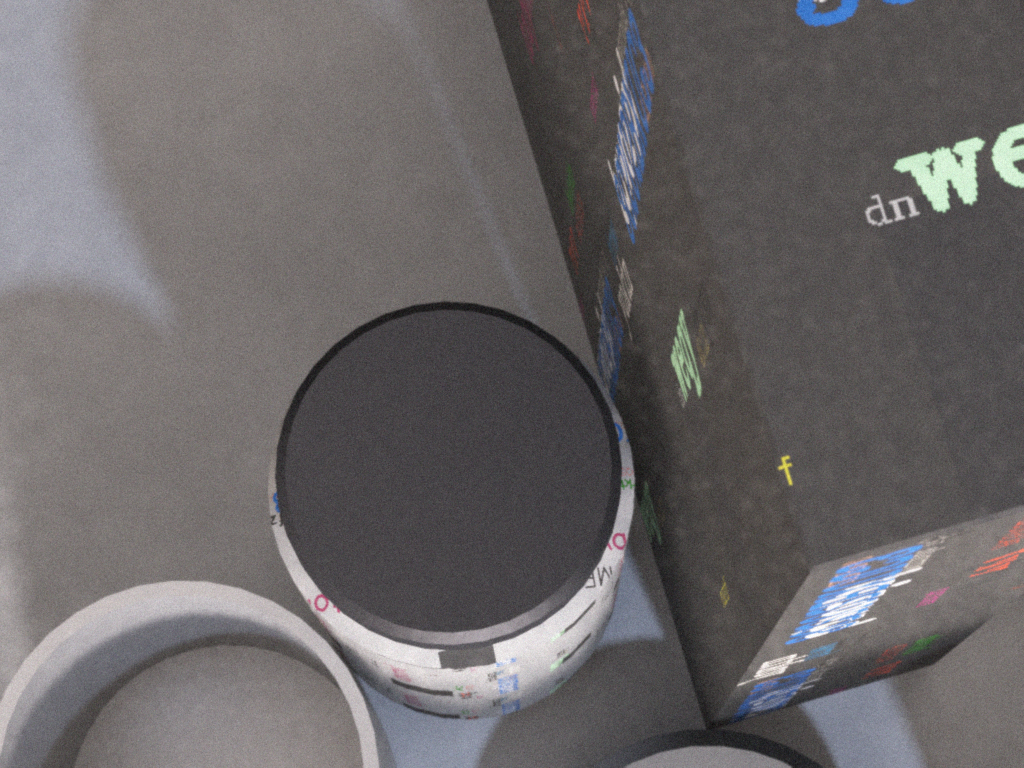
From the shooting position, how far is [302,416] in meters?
0.62

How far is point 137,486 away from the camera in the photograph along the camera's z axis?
765 millimetres

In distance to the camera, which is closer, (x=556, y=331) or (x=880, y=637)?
(x=880, y=637)

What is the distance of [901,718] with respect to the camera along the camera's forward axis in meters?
0.75

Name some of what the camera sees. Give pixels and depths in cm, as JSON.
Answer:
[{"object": "jar", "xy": [454, 507], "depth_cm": 61.3}]

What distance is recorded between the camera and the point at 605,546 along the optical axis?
61.7 centimetres

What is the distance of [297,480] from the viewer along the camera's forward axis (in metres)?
0.61

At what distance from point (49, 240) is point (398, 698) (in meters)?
0.14

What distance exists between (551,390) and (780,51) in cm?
15.3

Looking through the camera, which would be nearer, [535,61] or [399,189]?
[535,61]

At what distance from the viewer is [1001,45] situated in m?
0.47

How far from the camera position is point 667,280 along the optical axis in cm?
54.4

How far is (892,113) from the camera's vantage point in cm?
47.4

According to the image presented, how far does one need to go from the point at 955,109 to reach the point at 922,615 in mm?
150

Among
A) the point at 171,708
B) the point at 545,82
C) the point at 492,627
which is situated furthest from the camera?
the point at 171,708

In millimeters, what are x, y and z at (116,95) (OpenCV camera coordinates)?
(-94, -68, 782)

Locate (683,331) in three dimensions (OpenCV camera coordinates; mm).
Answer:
(28, -9, 542)

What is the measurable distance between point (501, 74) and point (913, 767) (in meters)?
0.19
